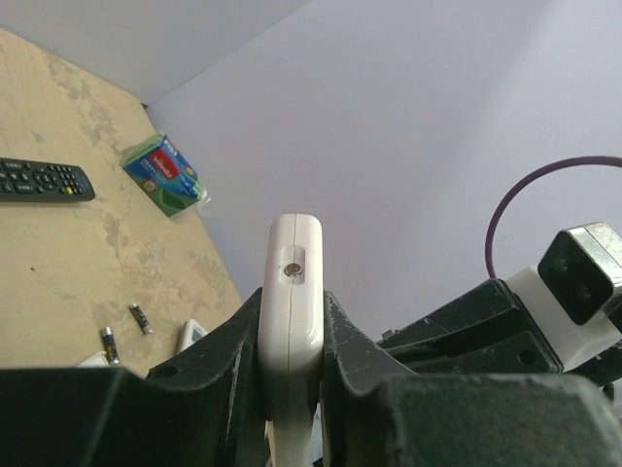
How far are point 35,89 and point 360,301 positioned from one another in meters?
0.650

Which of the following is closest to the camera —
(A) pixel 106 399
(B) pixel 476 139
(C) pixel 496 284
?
(A) pixel 106 399

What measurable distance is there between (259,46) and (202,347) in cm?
86.2

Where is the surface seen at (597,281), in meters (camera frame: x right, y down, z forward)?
(0.137, 0.022, 0.184)

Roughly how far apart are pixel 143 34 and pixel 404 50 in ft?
1.638

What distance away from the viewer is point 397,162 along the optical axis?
0.780m

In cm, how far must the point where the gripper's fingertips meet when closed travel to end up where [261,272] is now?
69.3

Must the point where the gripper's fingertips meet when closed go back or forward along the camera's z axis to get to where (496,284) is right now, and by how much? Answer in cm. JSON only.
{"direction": "forward", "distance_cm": 7.1}

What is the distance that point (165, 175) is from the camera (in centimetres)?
63.1

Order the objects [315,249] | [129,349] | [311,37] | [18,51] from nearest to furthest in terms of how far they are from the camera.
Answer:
[315,249] < [129,349] < [18,51] < [311,37]

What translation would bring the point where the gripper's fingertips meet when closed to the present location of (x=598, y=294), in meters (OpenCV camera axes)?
(0.147, 0.004, 0.036)

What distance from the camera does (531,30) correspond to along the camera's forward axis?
732 mm

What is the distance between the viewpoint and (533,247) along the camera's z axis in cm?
74.3

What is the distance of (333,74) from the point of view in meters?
0.798

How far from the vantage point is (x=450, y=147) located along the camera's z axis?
762 mm

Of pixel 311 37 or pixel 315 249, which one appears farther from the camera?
pixel 311 37

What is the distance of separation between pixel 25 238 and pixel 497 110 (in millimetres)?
790

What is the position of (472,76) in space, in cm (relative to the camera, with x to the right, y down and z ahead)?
(31.1, -32.0, 75.2)

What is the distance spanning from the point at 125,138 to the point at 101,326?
390 millimetres

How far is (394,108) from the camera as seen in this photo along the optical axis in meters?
0.778

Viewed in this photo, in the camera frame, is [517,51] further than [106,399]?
Yes

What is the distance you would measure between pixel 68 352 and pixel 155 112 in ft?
2.125

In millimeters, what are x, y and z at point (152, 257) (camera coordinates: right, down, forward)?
(-251, 32, 573)

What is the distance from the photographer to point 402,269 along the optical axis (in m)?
0.783

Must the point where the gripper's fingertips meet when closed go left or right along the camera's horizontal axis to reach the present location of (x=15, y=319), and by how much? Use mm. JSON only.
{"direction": "left", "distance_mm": 261}

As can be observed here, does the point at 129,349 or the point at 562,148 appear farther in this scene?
the point at 562,148

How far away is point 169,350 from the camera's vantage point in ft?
1.659
